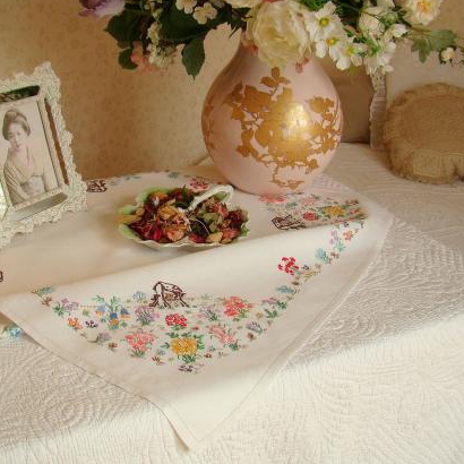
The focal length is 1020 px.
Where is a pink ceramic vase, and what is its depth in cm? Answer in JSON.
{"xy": [271, 125], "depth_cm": 164.6}
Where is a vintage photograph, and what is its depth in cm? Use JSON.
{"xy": [19, 153], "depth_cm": 160.4}
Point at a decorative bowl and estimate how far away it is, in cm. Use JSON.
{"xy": [186, 240], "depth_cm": 155.6}
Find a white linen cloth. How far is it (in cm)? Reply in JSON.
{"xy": [129, 303], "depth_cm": 145.8}
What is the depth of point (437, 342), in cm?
143.5
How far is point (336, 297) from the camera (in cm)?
148.8
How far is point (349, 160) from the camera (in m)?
2.350
